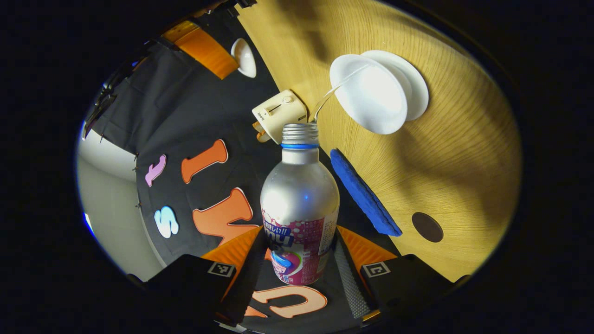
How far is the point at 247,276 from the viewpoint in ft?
0.22

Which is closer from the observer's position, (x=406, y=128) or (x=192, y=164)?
(x=406, y=128)

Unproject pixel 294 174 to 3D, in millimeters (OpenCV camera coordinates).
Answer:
(-2, 3, 98)

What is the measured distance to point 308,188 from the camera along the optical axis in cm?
9.4

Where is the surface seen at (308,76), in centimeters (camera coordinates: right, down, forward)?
(2.4, -23.2, 26.6)

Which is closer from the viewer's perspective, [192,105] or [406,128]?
[406,128]

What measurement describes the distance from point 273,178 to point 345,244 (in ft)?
0.27

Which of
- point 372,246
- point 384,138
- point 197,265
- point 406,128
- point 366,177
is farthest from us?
point 366,177

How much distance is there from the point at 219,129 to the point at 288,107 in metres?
0.40

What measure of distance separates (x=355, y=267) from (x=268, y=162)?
1.909 feet

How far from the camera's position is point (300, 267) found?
0.339 feet

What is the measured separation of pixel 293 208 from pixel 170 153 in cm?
89.7

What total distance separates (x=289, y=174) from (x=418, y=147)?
17.5 centimetres

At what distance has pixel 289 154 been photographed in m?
0.10

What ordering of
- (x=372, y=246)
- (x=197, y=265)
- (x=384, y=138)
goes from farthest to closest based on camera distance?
(x=384, y=138), (x=372, y=246), (x=197, y=265)

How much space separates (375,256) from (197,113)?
84.1cm

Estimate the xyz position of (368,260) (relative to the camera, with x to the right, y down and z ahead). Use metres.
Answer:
(0.048, 0.070, 0.076)

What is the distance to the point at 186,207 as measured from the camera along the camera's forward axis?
1.924ft

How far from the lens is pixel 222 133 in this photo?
2.000 ft

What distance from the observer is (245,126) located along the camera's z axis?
1.999ft

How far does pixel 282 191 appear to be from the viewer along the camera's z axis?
94 millimetres

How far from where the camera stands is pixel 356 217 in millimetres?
469

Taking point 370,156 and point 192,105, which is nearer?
point 370,156
